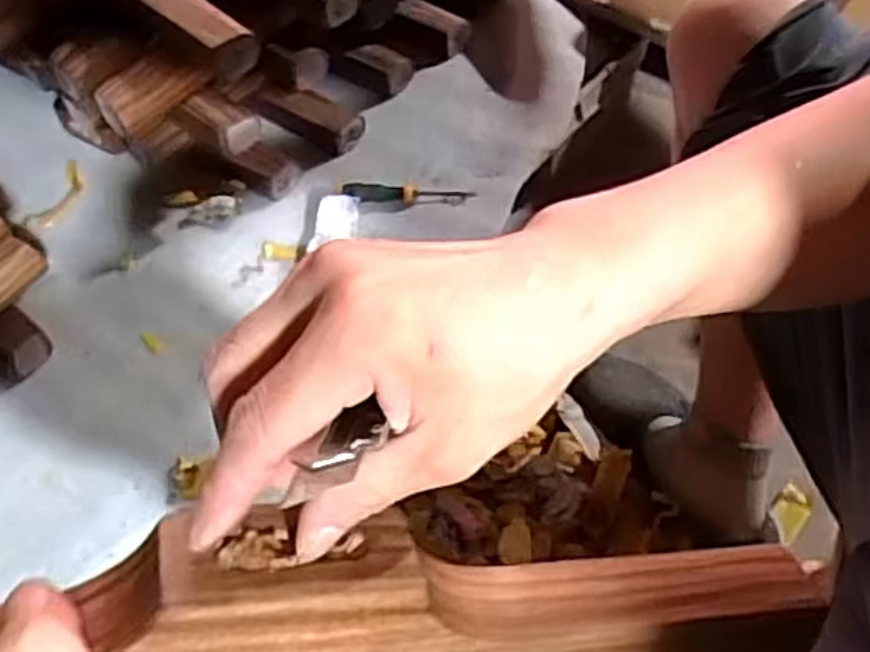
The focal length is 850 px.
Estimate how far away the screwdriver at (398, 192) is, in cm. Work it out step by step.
Edges: (337, 192), (468, 199)
Actual size across the view ≈ 13.0 cm
Apparent size = sqrt((468 - 337)^2 + (199 - 192)^2) = 131 px
Distance = focal length * actual size / apparent size = 850 * 13.0 / 131 = 84.4 cm
